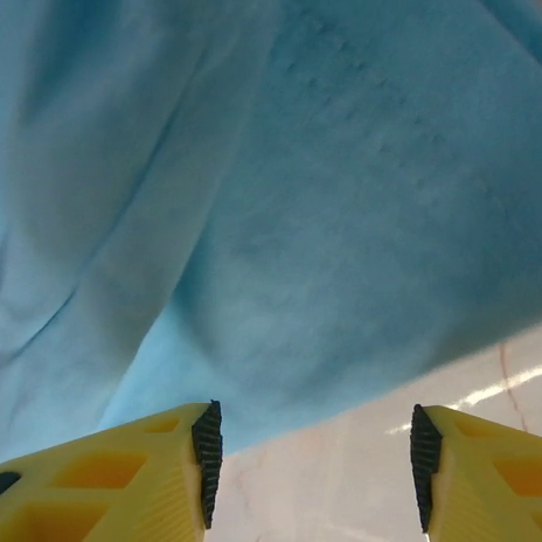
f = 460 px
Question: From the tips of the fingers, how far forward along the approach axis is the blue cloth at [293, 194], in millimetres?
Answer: ~16 mm

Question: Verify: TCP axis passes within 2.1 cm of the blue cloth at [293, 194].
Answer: No

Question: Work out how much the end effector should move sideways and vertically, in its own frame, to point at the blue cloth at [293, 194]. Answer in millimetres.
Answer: Left by 5 mm and up by 44 mm

